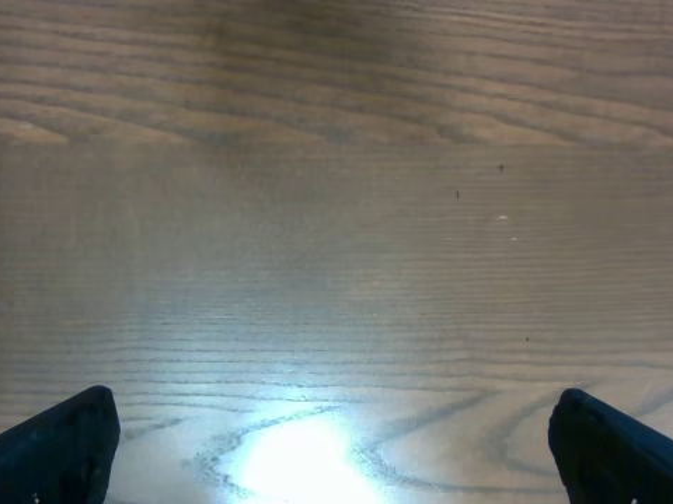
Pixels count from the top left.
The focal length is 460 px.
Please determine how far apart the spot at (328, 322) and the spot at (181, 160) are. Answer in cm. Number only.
14.5
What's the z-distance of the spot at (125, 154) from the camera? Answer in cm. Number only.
28.8
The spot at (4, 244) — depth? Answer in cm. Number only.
28.0
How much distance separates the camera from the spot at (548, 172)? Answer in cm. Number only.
33.3
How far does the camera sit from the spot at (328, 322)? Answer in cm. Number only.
31.3
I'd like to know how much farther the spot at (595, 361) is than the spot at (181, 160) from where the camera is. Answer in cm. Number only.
5.1
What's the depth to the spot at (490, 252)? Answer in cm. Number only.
32.8
